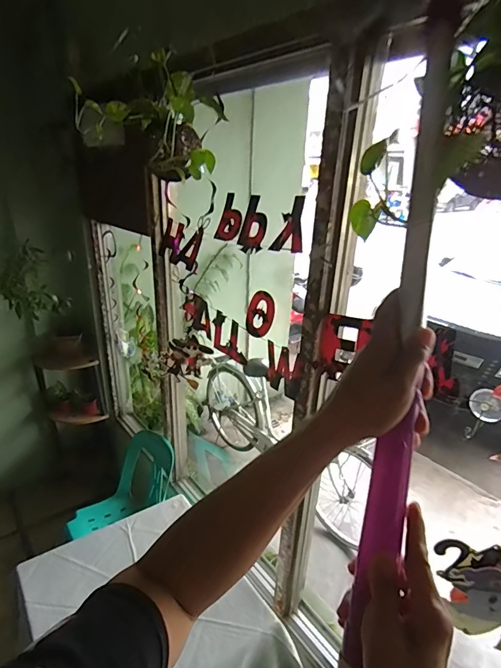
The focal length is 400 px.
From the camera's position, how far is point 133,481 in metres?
1.85

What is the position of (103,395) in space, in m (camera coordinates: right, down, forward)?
(-0.859, 0.362, 2.284)

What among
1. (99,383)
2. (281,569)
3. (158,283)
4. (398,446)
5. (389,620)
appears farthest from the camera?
(99,383)

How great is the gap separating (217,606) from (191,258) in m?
1.01

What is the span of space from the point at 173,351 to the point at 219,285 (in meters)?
1.48

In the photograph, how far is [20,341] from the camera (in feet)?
7.34

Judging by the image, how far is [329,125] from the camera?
0.79m

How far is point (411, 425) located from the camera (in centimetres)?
32.9

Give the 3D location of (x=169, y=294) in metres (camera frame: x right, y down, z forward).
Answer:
(-0.308, -0.144, 1.518)

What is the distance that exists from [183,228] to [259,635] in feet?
3.99

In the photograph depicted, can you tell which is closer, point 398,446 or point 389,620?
point 389,620

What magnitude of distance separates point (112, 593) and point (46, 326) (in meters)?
2.12

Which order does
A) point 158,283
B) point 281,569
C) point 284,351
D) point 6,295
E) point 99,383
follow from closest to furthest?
point 284,351 < point 281,569 < point 158,283 < point 6,295 < point 99,383

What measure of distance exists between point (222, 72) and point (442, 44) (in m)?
0.79

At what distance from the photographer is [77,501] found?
95.52 inches

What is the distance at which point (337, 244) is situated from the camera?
87.3cm

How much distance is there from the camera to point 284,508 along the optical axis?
331 mm

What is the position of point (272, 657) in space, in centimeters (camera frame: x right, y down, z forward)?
(6.7, 98.1, 114.2)

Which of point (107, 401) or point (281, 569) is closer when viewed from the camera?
point (281, 569)

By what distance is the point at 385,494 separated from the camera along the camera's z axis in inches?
12.49

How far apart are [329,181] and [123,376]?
1.80 m

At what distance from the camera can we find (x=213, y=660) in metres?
0.97

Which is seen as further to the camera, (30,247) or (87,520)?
(30,247)
